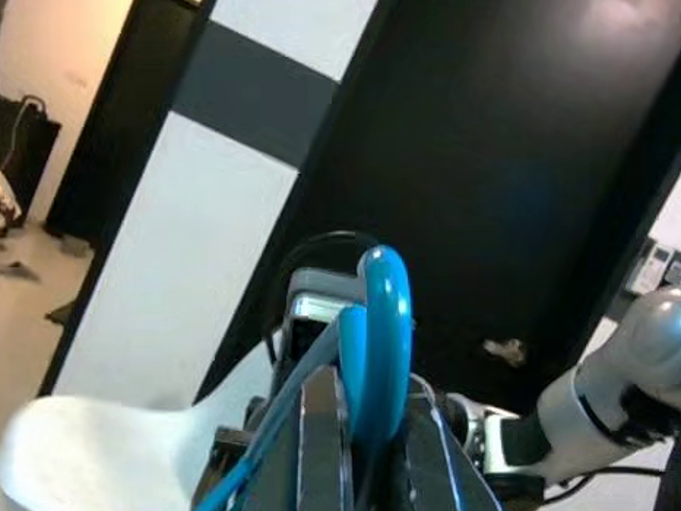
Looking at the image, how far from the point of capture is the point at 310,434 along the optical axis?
3.12 inches

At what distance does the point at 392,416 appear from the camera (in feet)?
0.27

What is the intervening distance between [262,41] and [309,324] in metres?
1.04

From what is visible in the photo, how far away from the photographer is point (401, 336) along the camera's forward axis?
82mm

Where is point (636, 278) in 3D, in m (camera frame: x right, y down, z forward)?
(0.631, 0.050, 1.295)

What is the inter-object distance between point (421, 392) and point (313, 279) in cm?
16.2

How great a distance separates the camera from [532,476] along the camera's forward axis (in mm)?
393

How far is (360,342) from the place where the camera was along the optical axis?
0.322 ft

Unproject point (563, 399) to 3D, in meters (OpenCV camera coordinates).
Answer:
(0.141, 0.092, 0.379)

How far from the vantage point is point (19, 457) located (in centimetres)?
85.1

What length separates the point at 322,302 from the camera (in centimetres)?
24.2

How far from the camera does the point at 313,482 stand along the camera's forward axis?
0.07 metres

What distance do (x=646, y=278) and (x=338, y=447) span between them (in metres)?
1.38

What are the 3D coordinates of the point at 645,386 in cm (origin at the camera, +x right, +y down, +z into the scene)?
(16.4, 7.1, 32.2)

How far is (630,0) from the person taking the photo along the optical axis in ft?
4.34
